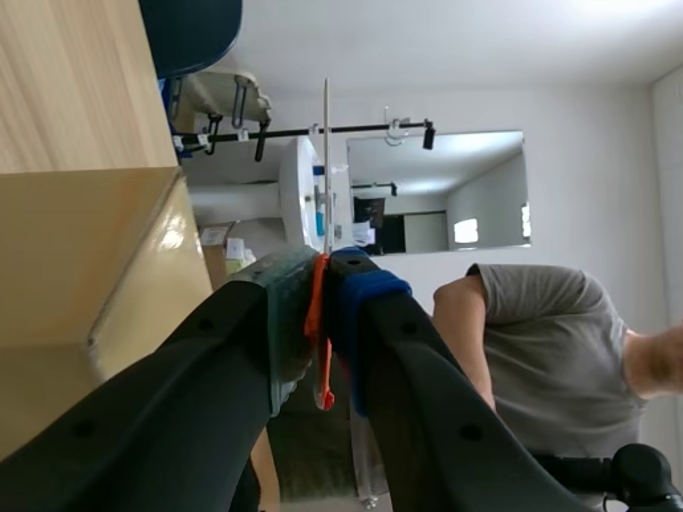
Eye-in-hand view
Estimate how far pixel (313, 69) lies from pixel (643, 200) in the physical scene. [meters] Digits only.
1.7

In this picture, how far from the camera is pixel (643, 200), in meters? Digits only.
2.5

Could you estimate how far pixel (539, 64) is from the camera, in meters? Digits only.
2.3

Can you tell if pixel (606, 1) is closer to the camera than pixel (604, 88)? (yes/no)
Yes

i need the depth for pixel (31, 138)
[meters] Digits only.
0.3

